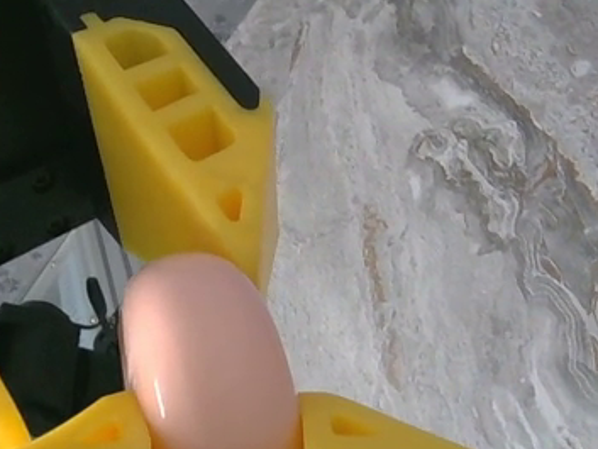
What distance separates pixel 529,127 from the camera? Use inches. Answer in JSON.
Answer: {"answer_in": 15.4}
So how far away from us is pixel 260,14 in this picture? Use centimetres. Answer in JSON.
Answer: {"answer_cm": 64.8}
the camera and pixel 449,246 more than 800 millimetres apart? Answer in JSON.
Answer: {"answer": false}
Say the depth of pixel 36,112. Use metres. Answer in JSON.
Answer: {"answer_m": 0.140}
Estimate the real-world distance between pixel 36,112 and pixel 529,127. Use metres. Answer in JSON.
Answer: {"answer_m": 0.315}
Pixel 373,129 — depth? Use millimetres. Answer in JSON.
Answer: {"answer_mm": 479}
